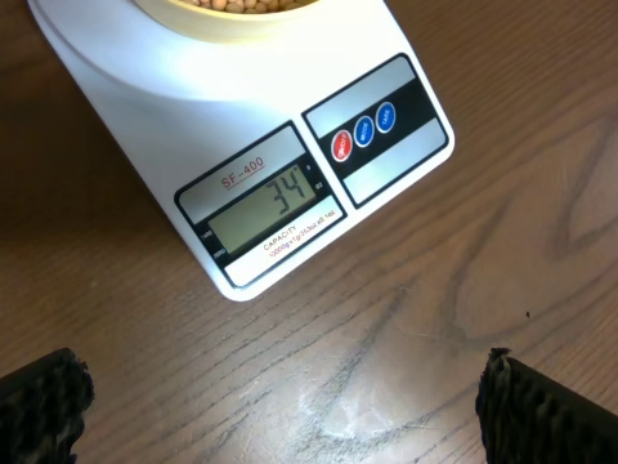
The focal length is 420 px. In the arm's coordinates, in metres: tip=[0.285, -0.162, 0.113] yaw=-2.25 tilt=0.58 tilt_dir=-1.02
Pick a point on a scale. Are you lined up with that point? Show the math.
Scale: at (277, 133)
Spot straight below the gripper: (235, 319)
Gap right in the picture ≈ 0.014 m
Gap up in the picture ≈ 0.089 m
Picture right, in the arm's axes = (cos(yaw), sin(yaw)) = (cos(-2.25), sin(-2.25)) = (-0.628, -0.778)
Picture up, in the arm's axes = (-sin(yaw), cos(yaw)) = (0.778, -0.628)
Move = gap right · picture right + gap up · picture up = 0.014 · (-0.628, -0.778) + 0.089 · (0.778, -0.628) = (0.060, -0.067) m
Target = tip + move = (0.285, -0.162) + (0.060, -0.067) = (0.345, -0.229) m
Length of the move = √(0.060² + (-0.067)²) = 0.090 m
Lined up (within 0.02 m)? 0.090 ≥ 0.02, so no
